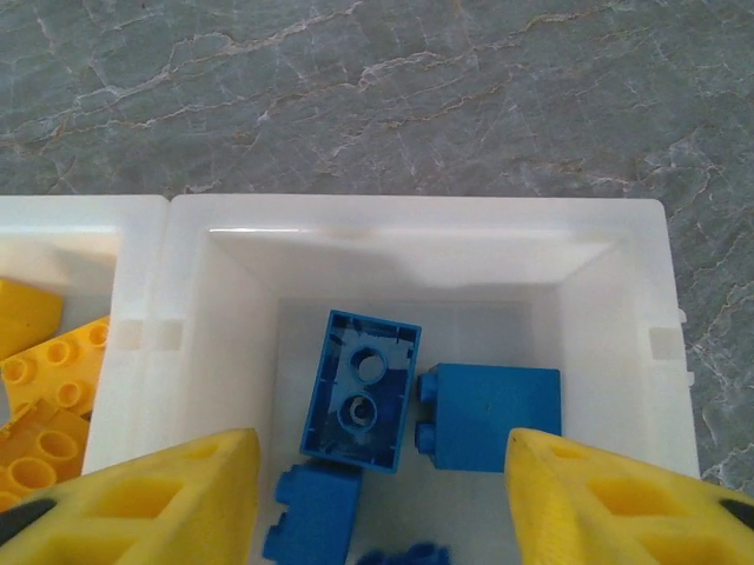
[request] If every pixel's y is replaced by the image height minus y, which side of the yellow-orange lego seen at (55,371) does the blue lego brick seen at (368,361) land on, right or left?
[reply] right
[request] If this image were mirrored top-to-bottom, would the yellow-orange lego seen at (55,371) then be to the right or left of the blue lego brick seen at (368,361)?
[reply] left
